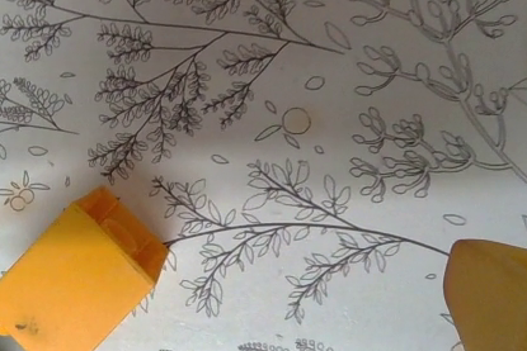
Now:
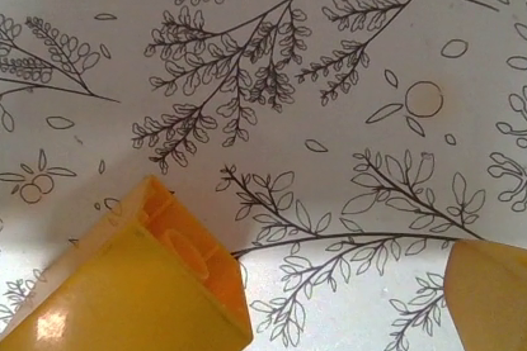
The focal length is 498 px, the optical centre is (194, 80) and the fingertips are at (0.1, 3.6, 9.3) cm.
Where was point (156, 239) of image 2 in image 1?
[89, 216]
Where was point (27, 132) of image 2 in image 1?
[15, 159]
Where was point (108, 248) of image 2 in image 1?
[55, 224]
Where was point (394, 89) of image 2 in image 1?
[273, 114]
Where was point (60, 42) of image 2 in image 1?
[37, 94]
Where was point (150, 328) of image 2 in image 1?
[86, 282]
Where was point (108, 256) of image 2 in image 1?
[57, 229]
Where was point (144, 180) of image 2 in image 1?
[96, 189]
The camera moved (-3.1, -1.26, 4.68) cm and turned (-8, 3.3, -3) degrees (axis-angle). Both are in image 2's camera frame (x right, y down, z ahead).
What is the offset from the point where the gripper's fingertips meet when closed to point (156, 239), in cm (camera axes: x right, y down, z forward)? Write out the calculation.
Match in image 1: (89, 216)
Lens distortion: small
Corrected for the turn = (89, 216) rotated by (8, -3.3, 3) degrees = (57, 139)
Disparity in y = 139 - 239 = -100 px
Pixels from centre = 139 - 80 = 59 px
Depth = (focal length * move down - pixels from centre * move ahead) / disparity = (498 * (-1.26) - 59 * 4.68) / (-100) = (-627.48 - 276.12) / (-100) = -903.6 / (-100) = 9.0 cm
Right of the camera = (x - centre x) * depth / focal length = (156 - 194) * 9.0 / 498 = -0.7 cm
Down from the camera = (y - centre y) * depth / focal length = (239 - 80) * 9.0 / 498 = 2.9 cm
Offset = (right, down, depth) - fingertips = (-0.7, 2.9, 9.0) - (0.1, 3.6, 9.3) = (-0.8, -0.7, -0.3) cm
Between the fingers? yes
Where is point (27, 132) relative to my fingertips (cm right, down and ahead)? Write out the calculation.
Match in image 1: (15, 159)
Lens distortion: small
Corrected for the turn = (15, 159) rotated by (8, -3.3, 3) degrees = (-18, 80)
Disparity in y = 80 - 132 = -52 px
Pixels from centre = 80 - 80 = 0 px
Depth = (focal length * move down - pixels from centre * move ahead) / disparity = (498 * (-1.26) - 0 * 4.68) / (-52) = (-627.48 - 0) / (-52) = -627.48 / (-52) = 12.1 cm
Right of the camera = (x - centre x) * depth / focal length = (27 - 194) * 12.1 / 498 = -4.1 cm
Down from the camera = (y - centre y) * depth / focal length = (132 - 80) * 12.1 / 498 = 1.3 cm
Offset = (right, down, depth) - fingertips = (-4.1, 1.3, 12.1) - (0.1, 3.6, 9.3) = (-4.2, -2.3, 2.8) cm
Between the fingers? no
